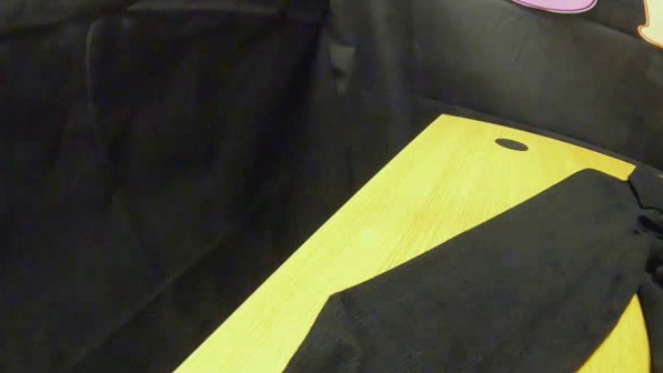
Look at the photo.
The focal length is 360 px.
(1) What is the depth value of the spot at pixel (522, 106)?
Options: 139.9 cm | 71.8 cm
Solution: 71.8 cm
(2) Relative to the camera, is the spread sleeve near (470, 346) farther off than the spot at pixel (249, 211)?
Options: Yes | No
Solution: No
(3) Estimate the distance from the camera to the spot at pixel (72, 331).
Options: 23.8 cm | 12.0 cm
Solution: 23.8 cm
